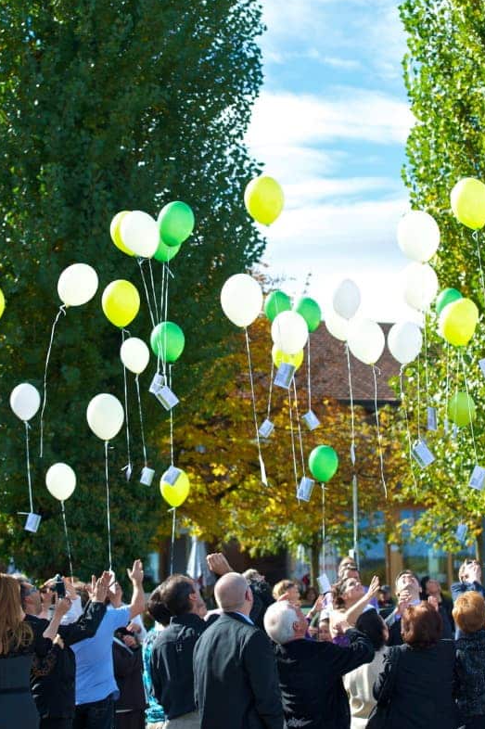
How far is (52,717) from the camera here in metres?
8.24

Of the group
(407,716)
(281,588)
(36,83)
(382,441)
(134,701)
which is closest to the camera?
(407,716)

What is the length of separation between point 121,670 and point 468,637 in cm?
416

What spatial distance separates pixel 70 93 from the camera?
1644 centimetres

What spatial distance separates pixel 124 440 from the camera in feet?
58.9

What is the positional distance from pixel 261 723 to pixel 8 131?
11.9 meters

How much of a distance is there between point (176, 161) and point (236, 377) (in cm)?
852

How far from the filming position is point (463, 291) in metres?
17.9

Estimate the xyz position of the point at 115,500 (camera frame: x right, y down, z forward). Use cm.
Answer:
(-193, 206, 1759)

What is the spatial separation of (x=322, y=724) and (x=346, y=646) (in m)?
0.45

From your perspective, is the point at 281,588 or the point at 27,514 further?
the point at 27,514

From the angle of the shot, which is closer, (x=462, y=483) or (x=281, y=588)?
(x=281, y=588)

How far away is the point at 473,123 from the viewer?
705 inches

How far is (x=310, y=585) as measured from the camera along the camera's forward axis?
32.3 meters

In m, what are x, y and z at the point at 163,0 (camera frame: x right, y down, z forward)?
(-1.21, -5.59, 17.88)

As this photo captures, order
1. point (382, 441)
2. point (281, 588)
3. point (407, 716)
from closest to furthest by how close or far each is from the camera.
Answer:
point (407, 716) → point (281, 588) → point (382, 441)

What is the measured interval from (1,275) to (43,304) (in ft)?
2.37

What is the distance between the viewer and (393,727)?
6862 millimetres

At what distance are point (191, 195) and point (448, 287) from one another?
14.1 ft

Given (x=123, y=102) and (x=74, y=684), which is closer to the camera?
(x=74, y=684)

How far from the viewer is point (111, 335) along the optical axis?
17.6 meters

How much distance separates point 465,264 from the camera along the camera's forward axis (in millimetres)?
17737

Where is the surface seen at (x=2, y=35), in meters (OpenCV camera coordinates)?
(-3.44, -4.71, 16.69)
